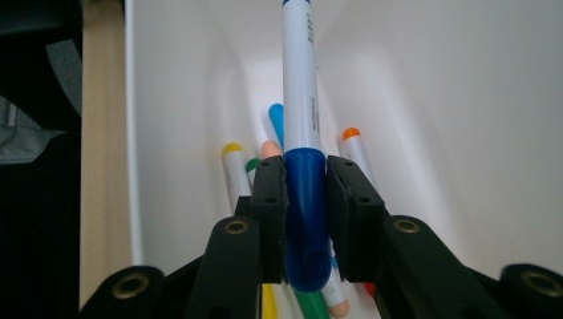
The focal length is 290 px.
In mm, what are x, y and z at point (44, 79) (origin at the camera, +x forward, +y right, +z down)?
(344, -284, -97)

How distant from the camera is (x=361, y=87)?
264mm

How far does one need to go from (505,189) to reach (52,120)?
1.753 ft

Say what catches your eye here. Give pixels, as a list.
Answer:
- blue-capped marker (302, 100)

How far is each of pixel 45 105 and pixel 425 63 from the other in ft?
1.500

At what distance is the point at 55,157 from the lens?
0.304 meters

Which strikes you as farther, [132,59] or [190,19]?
[190,19]

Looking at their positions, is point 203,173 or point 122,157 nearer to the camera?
point 203,173

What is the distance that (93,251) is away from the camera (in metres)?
0.213

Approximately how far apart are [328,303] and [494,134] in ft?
0.479

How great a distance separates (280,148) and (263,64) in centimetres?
8.4

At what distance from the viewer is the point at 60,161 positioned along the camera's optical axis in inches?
11.89

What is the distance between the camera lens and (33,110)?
1.279 feet

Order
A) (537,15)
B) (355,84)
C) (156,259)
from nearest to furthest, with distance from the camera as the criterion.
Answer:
(156,259)
(537,15)
(355,84)

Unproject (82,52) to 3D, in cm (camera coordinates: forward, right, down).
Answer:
(27.7, -19.1, -10.3)

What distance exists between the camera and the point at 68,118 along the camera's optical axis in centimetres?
42.2

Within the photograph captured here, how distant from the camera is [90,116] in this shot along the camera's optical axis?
0.250 meters

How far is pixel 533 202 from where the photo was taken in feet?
0.505
